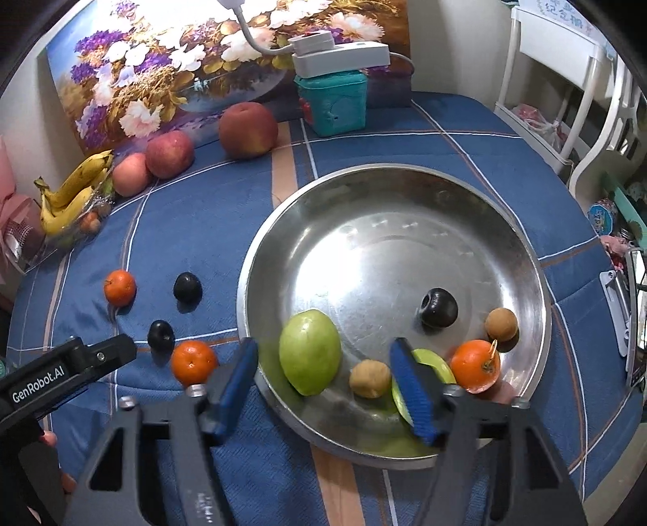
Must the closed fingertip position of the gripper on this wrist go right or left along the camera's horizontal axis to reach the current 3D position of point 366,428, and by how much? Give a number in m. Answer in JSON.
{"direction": "right", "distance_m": 0.027}

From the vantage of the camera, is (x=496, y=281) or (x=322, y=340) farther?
(x=496, y=281)

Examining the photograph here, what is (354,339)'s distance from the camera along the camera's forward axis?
0.174 meters

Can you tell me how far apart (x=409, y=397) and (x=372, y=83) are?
40.9cm

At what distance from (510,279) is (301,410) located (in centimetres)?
19.2

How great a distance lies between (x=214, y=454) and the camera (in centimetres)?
13.8

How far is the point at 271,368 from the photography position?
145mm

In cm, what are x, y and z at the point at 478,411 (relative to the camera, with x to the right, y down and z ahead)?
(5.2, 4.5, 6.2)

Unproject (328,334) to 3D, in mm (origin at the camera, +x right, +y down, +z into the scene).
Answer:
(4, 34, 146)

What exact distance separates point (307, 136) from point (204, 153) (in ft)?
0.537

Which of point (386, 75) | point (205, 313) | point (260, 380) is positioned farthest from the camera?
point (386, 75)

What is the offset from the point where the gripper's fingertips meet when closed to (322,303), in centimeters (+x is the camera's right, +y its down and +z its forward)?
(-0.2, -1.7, 5.9)

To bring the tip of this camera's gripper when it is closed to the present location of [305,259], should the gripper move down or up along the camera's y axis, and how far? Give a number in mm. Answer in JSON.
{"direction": "up", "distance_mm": 52}

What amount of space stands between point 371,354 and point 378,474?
0.292 ft

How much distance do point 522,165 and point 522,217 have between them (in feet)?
0.417

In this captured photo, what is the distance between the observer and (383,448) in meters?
0.117

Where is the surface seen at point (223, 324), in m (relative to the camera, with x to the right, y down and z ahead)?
(-0.080, 0.038, 0.186)

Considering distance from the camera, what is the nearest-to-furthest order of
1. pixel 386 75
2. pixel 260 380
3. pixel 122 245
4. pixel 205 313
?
pixel 260 380
pixel 205 313
pixel 122 245
pixel 386 75

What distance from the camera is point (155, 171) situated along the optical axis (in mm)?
278

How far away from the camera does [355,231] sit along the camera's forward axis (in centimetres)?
21.5

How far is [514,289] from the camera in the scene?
6.37 inches

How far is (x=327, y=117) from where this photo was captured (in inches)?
10.47

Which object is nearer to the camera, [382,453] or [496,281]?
[382,453]

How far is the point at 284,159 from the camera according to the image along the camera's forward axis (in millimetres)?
271

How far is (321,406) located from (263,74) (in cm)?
40.6

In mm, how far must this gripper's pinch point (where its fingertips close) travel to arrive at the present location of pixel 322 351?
13

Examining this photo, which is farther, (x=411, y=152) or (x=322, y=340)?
(x=411, y=152)
